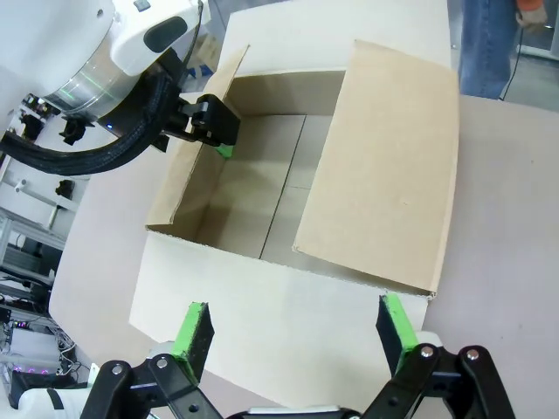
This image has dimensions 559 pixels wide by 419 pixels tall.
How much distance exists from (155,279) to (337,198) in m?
0.249

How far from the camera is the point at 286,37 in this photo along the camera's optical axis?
1.292ft

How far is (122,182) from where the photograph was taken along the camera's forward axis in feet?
2.018

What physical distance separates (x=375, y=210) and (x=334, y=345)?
0.399ft

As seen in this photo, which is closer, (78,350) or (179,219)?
(179,219)

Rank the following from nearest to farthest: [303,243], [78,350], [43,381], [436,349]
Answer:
1. [436,349]
2. [303,243]
3. [43,381]
4. [78,350]

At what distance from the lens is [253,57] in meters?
0.417

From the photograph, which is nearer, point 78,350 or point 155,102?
point 155,102

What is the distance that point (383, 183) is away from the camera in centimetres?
25.9

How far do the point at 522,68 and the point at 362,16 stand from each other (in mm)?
1508

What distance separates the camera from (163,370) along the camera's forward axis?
0.291 feet

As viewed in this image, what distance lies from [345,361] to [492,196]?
0.263 metres

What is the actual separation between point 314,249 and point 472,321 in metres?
0.210

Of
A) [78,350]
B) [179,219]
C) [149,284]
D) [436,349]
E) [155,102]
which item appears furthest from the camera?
[78,350]

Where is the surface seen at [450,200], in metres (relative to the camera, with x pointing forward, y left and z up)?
(0.249, -0.148, 0.015)

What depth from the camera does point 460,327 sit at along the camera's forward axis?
29.6 centimetres

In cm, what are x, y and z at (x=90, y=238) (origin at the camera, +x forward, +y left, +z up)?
(60.7, 41.8, -4.6)

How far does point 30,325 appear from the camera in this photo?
4.954ft

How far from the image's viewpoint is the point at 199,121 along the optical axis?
265mm

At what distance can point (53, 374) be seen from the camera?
1525 mm

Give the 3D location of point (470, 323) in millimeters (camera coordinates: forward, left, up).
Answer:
(293, -210, -117)

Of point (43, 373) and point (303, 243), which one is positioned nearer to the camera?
point (303, 243)

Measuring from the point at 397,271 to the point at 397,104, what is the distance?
0.158 m
